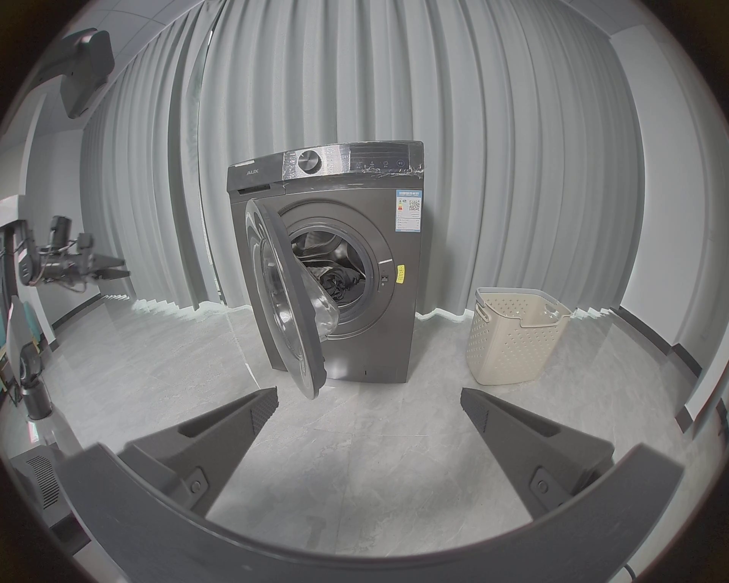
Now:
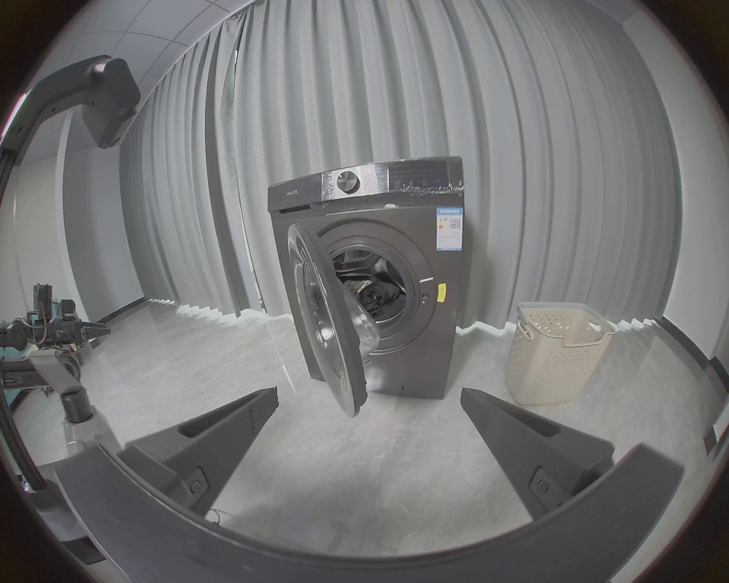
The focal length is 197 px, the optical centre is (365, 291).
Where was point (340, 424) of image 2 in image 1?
[304, 413]
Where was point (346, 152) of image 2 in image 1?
[311, 136]
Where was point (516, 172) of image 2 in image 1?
[478, 165]
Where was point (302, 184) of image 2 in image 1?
[263, 163]
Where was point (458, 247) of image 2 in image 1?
[417, 229]
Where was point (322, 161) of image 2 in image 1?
[286, 144]
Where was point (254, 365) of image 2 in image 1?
[214, 358]
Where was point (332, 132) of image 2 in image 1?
[298, 117]
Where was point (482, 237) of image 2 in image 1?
[442, 226]
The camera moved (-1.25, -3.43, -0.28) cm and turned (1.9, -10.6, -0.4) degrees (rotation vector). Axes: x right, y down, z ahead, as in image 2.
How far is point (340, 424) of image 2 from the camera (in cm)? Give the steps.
In image 1: (304, 413)
Lens distortion: too large to triangulate
Depth by eye ≈ 65.5 cm
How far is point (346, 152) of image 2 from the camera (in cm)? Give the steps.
In image 1: (311, 136)
Lens distortion: too large to triangulate
Depth by eye ≈ 92.6 cm
